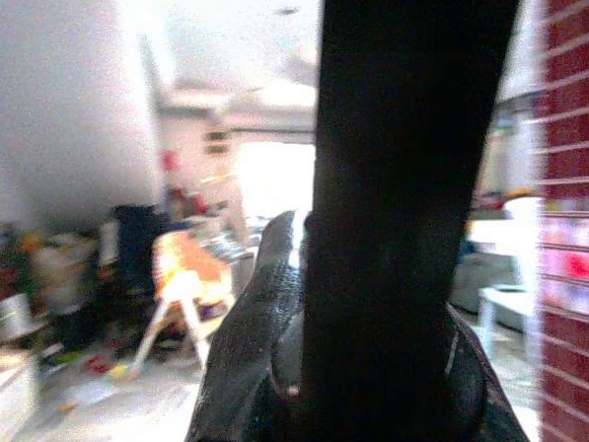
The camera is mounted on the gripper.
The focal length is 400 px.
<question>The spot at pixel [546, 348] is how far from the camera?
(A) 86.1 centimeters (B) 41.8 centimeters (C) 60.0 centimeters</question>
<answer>C</answer>
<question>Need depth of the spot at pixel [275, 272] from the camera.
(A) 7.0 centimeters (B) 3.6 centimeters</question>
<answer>A</answer>
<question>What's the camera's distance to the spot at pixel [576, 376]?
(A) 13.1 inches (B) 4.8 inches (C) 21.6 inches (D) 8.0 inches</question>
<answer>C</answer>
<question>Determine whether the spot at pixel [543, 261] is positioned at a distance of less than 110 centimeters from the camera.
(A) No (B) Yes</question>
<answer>B</answer>
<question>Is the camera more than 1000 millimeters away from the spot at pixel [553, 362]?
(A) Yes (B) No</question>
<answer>B</answer>
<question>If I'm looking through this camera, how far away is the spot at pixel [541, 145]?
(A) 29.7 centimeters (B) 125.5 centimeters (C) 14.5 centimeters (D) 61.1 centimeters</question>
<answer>D</answer>
